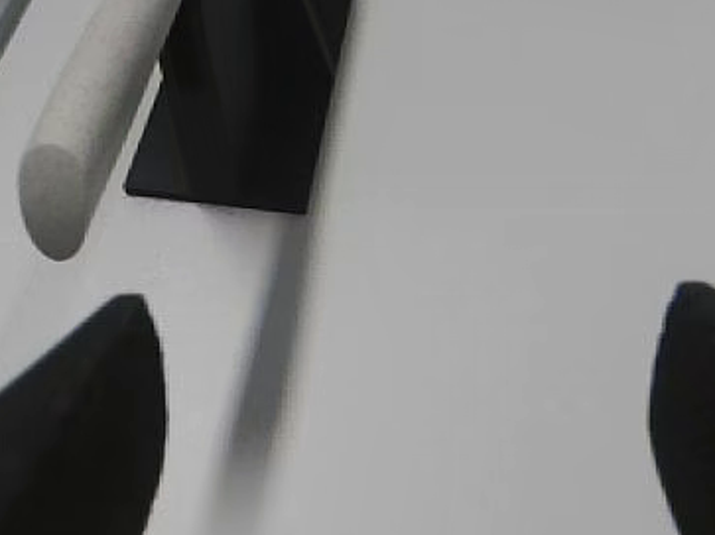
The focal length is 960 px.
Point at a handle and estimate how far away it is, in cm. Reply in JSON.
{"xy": [69, 160], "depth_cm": 24.8}
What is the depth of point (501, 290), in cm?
39.8
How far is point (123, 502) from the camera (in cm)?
10.4
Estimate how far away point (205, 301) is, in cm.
38.7
